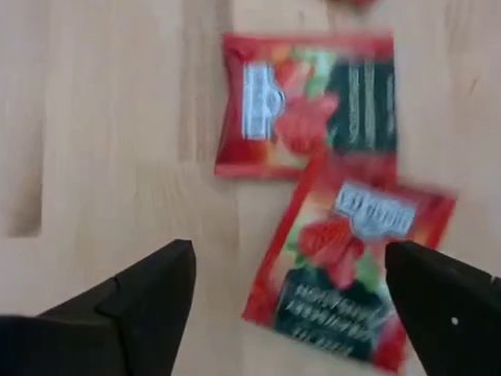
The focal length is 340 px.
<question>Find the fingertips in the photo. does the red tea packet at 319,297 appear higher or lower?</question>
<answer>The red tea packet at 319,297 is lower in the photo.</answer>
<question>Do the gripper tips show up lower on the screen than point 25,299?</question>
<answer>No.</answer>
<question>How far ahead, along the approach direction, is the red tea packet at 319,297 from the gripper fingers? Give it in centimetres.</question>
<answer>1.8 centimetres along the approach axis.</answer>
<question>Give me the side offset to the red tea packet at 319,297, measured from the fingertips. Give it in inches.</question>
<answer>For the red tea packet at 319,297: 0.6 inches right.</answer>
